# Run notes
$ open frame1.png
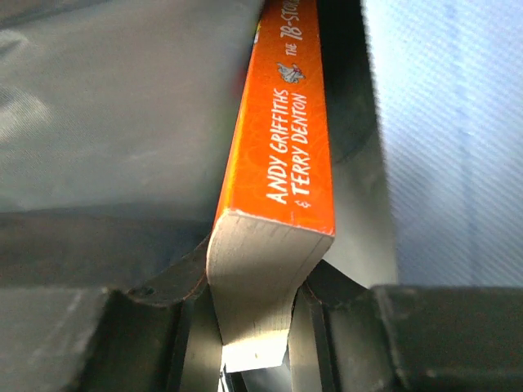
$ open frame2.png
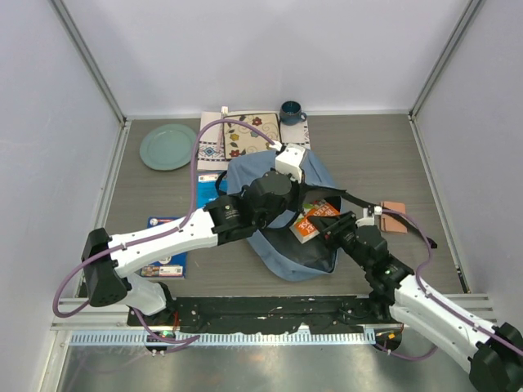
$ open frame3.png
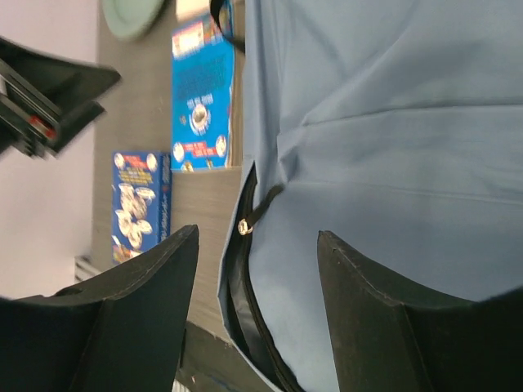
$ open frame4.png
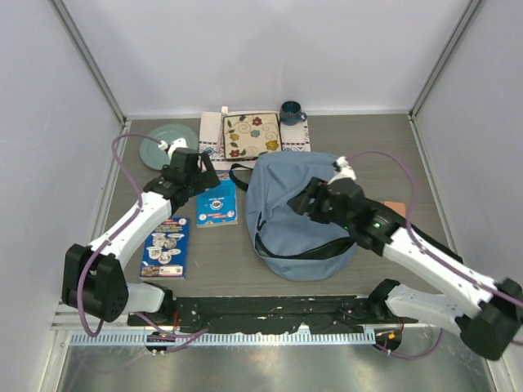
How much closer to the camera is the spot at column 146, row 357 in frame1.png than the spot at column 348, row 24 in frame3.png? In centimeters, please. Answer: 17.3
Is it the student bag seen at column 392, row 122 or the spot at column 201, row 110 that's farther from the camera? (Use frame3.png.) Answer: spot at column 201, row 110
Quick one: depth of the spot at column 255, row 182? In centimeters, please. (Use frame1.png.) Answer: 7.1
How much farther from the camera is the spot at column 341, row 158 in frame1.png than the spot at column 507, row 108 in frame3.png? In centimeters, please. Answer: 5.7
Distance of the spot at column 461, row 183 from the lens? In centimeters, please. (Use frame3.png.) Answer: 22.3
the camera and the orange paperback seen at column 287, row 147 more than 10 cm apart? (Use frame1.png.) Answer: no
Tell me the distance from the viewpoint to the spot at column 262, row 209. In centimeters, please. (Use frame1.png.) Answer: 6.7
